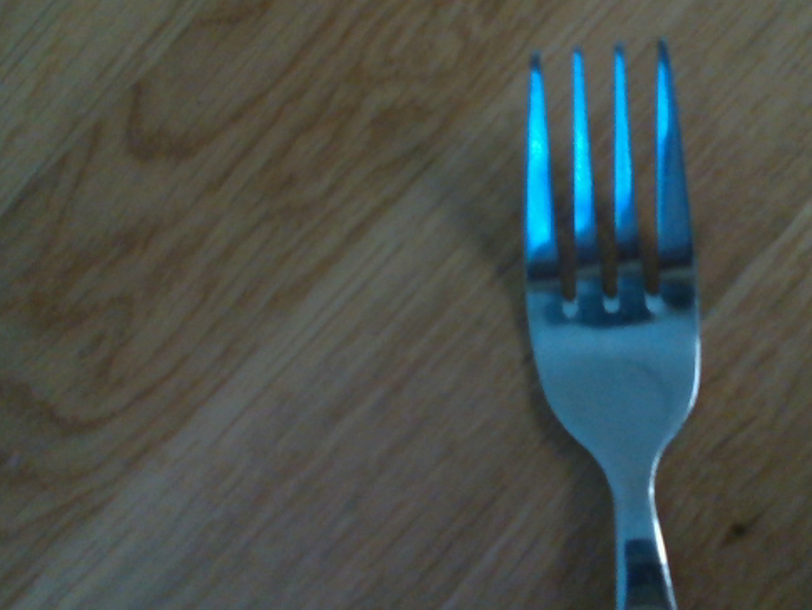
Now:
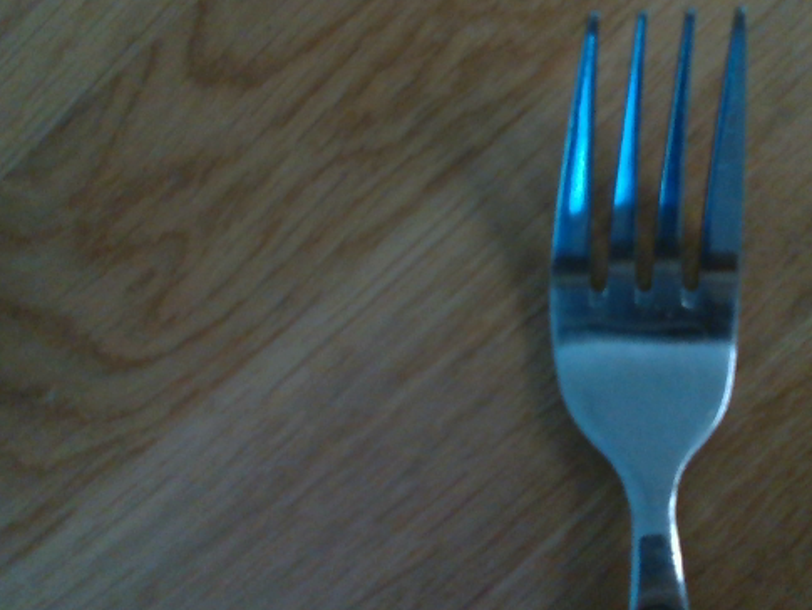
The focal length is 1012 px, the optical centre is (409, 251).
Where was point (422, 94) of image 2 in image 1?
[339, 154]
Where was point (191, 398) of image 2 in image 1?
[143, 449]
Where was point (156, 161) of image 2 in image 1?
[101, 233]
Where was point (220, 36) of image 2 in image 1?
[153, 116]
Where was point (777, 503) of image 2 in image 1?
[685, 503]
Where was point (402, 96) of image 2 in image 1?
[321, 157]
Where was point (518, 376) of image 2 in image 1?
[442, 404]
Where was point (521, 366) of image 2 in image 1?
[444, 395]
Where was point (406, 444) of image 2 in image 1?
[343, 477]
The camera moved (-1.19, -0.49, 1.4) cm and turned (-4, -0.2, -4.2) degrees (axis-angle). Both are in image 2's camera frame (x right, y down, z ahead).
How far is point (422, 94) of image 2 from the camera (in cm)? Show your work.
Same point in image 1: (339, 154)
Lens distortion: small
Without the rotation = (339, 154) rotated by (4, 0.2, 4.2) degrees = (352, 77)
Parallax in x = 352 - 422 = -70 px
Pixels from centre = 352 - 409 = -57 px
Depth = (focal length · move right - pixels from centre · move ahead) / parallax = (1012 · (-1.19) - (-57) · 1.4) / (-70) = (-1204.28 - (-79.8)) / (-70) = -1124.48 / (-70) = 16.1 cm
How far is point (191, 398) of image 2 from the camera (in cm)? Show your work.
Same point in image 1: (143, 449)
Lens distortion: small
Without the rotation = (143, 449) rotated by (4, 0.2, 4.2) degrees = (138, 357)
Parallax in x = 138 - 191 = -53 px
Pixels from centre = 138 - 409 = -271 px
Depth = (focal length · move right - pixels from centre · move ahead) / parallax = (1012 · (-1.19) - (-271) · 1.4) / (-53) = (-1204.28 - (-379.4)) / (-53) = -824.88 / (-53) = 15.6 cm
